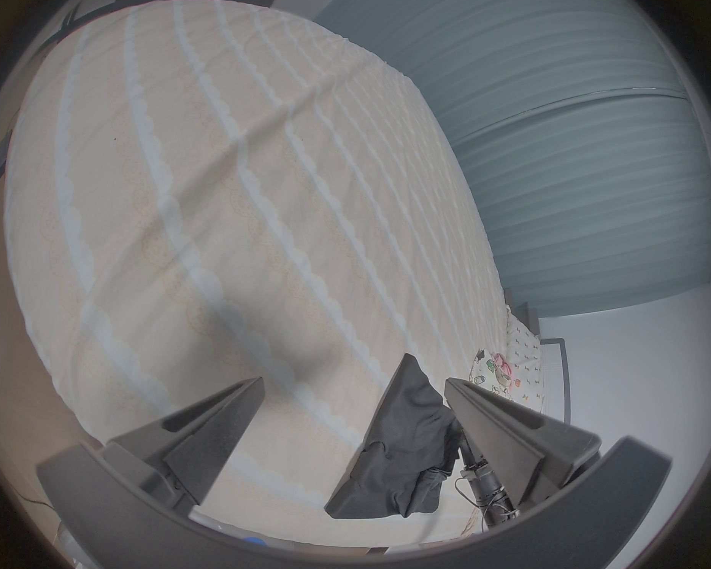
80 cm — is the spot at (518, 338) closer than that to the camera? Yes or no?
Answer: No
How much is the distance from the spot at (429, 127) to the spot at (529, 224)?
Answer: 108.5 cm
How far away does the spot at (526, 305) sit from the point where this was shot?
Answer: 146.7 cm
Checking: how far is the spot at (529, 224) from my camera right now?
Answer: 111.1 cm
